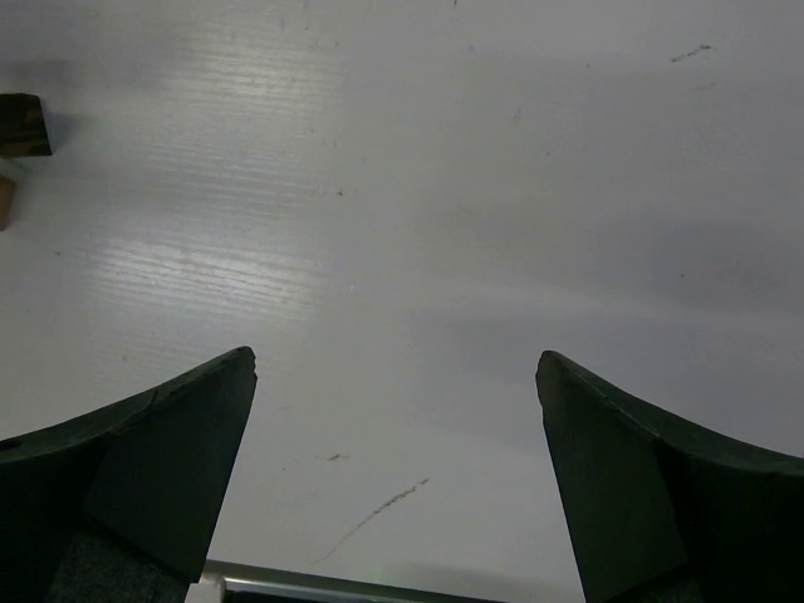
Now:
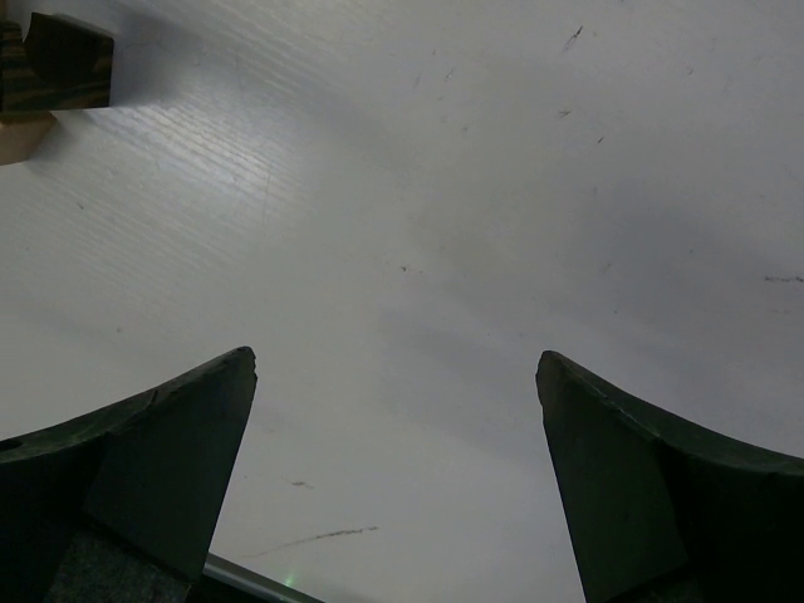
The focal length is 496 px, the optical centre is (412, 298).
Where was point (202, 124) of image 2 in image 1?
[128, 137]
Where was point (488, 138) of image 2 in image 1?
[359, 45]
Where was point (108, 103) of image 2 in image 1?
[50, 151]
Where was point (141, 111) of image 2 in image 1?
[78, 147]
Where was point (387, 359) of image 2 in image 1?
[361, 290]
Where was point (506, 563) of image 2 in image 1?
hidden
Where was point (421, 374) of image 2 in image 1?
[398, 293]
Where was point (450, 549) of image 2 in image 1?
[508, 477]
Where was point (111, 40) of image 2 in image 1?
[36, 96]
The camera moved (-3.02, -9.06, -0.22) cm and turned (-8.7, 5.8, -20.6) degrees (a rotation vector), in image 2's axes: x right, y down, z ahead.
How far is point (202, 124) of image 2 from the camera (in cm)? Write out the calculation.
In image 1: (128, 137)
Lens distortion: small
With the camera's turn undone = (128, 137) rotated by (8.7, -5.8, 20.6) degrees = (133, -80)
Parallax in y = -80 − 124 = -204 px
Pixels from centre = -80 − 298 = -378 px
Depth = (focal length × move down − pixels from centre × move ahead) / parallax = (496 × (-9.06) − (-378) × (-0.22)) / (-204) = (-4493.76 − 83.16) / (-204) = -4576.92 / (-204) = 22.4 cm
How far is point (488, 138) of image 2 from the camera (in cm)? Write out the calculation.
In image 1: (359, 45)
Lens distortion: small
With the camera's turn undone = (359, 45) rotated by (8.7, -5.8, 20.6) degrees = (418, -72)
Parallax in y = -72 − 138 = -210 px
Pixels from centre = -72 − 298 = -370 px
Depth = (focal length × move down − pixels from centre × move ahead) / parallax = (496 × (-9.06) − (-370) × (-0.22)) / (-210) = (-4493.76 − 81.4) / (-210) = -4575.16 / (-210) = 21.8 cm
